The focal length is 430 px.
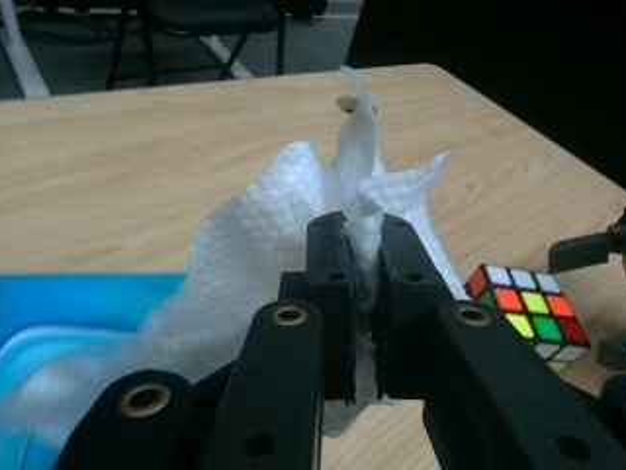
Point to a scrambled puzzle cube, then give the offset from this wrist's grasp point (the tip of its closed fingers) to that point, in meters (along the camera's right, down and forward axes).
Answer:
[529, 312], offset (0.118, 0.038, 0.137)

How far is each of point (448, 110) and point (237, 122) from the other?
0.302m

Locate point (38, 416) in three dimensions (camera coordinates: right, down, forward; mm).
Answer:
(-77, 51, 119)

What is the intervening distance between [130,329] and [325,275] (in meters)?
0.122

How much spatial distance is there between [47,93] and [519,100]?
140.2cm

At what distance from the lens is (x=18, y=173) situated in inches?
12.19

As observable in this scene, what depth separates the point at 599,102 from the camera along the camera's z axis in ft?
2.890

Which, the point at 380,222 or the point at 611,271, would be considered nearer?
the point at 380,222

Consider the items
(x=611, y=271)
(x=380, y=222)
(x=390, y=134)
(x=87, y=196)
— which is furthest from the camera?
(x=390, y=134)

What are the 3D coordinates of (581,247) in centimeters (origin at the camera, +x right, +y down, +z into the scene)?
(18.6, 0.9, 29.0)

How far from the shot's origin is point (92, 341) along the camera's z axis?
16.2cm

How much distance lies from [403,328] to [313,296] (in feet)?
0.056

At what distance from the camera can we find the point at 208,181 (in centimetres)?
35.3

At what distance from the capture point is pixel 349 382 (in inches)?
3.10

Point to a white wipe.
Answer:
[272, 212]

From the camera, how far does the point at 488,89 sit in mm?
1137

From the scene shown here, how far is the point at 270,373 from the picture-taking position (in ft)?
0.191

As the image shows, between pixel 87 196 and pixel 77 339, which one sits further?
pixel 87 196

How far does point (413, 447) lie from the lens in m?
0.235
